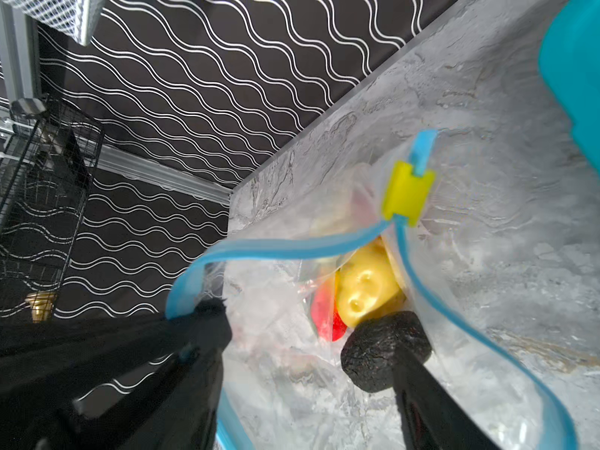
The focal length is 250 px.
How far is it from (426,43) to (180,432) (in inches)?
15.88

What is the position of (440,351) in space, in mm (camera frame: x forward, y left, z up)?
(230, -130, -109)

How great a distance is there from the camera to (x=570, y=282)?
0.174 metres

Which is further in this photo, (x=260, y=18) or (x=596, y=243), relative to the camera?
(x=260, y=18)

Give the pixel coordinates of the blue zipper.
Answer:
(280, 250)

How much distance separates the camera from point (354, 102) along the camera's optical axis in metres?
0.383

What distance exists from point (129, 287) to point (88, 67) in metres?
0.381

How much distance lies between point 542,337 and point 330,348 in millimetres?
211

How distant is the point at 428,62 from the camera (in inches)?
11.70

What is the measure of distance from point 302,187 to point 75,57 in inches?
15.46

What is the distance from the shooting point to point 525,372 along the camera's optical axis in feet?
0.589

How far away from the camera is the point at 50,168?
404 millimetres

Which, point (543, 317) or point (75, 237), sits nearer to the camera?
point (543, 317)

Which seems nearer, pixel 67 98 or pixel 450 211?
pixel 450 211

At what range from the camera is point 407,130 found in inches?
11.88

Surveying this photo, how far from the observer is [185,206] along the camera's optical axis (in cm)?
66.4

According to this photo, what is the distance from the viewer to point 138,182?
0.609 metres

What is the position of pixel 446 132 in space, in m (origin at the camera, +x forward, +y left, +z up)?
(0.263, -0.158, 0.093)
